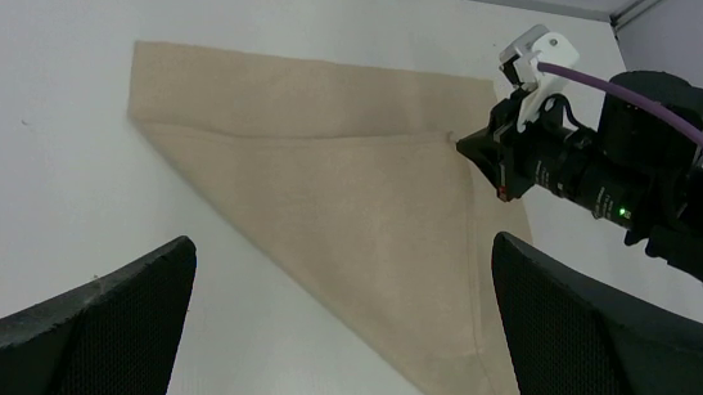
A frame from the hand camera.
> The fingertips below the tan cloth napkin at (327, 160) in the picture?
Yes.
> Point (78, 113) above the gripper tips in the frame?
Yes.
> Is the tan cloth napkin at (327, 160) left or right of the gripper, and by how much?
From here, 1.8 centimeters left.
